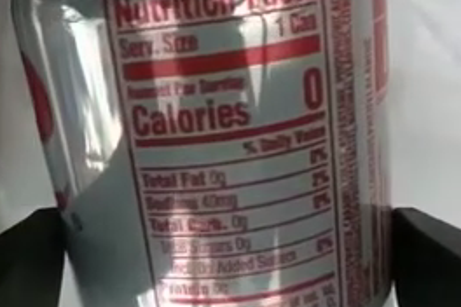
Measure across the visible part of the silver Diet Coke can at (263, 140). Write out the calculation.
Actual size: about 5.4 cm
Endpoints: (45, 148), (385, 137)
Size in pixels = sqrt((385 - 45)^2 + (148 - 137)^2) = 340 px
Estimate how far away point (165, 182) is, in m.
0.081
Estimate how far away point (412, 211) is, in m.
0.101
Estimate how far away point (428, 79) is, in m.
0.135
